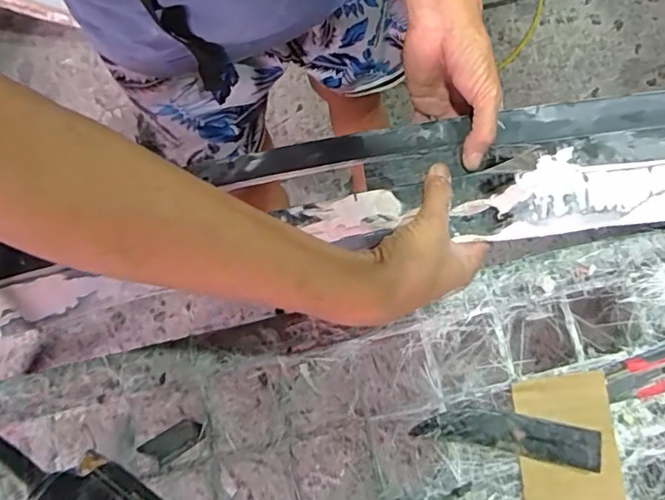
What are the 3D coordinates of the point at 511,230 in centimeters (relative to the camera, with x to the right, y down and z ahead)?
(13.5, -1.5, 39.3)

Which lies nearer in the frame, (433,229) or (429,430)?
(433,229)

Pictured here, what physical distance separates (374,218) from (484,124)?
0.352 feet

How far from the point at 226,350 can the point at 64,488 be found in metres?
0.120

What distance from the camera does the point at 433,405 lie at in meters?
0.413

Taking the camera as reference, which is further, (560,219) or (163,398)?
(163,398)

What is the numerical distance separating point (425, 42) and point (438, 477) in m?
0.310

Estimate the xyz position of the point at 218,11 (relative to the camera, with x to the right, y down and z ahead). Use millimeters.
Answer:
(-101, -217, 478)

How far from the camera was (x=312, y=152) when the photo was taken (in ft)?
1.384

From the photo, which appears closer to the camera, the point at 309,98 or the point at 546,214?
the point at 546,214

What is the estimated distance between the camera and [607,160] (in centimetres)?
37.2

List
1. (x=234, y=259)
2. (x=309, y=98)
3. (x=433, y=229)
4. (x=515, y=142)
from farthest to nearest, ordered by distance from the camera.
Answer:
(x=309, y=98) → (x=515, y=142) → (x=433, y=229) → (x=234, y=259)

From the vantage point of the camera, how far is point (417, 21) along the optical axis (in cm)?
37.2

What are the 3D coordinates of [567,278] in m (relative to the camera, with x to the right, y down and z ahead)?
(0.185, 0.021, 0.411)

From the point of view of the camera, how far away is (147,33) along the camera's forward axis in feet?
1.691

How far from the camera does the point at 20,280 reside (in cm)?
41.3

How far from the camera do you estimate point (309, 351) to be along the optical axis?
16.88 inches

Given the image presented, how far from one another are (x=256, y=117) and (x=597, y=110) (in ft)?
1.480

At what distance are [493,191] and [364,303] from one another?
0.141m

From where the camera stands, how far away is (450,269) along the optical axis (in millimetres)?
362

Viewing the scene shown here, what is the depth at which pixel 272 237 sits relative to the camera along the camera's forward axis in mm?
313

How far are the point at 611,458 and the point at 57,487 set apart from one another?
350 millimetres

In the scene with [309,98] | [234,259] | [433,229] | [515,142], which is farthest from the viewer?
[309,98]
